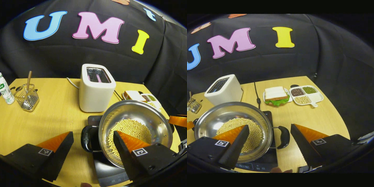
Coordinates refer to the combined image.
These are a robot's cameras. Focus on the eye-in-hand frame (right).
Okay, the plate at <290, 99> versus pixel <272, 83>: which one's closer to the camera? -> the plate at <290, 99>
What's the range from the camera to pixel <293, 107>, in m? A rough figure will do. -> 0.34 m
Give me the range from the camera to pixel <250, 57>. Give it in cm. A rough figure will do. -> 48 cm
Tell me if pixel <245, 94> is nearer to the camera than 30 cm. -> no
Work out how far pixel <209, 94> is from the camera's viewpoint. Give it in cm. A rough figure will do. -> 22 cm
